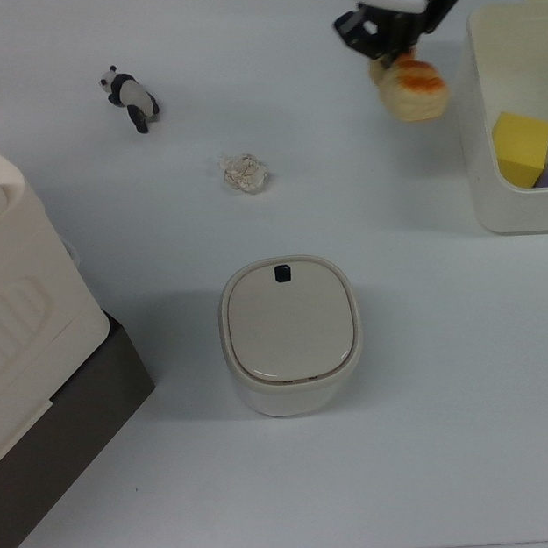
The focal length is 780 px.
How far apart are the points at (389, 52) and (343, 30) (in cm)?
7.1
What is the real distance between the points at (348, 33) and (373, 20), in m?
0.03
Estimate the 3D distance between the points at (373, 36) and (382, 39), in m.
0.01
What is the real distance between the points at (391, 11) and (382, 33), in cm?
4.0
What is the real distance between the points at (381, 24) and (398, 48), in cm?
7.1
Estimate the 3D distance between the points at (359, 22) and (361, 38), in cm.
1.7
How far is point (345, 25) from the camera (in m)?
0.70
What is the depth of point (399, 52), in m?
0.78
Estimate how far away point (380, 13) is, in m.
0.69
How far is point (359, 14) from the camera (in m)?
0.69
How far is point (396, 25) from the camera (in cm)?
71.2
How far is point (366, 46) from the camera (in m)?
0.73
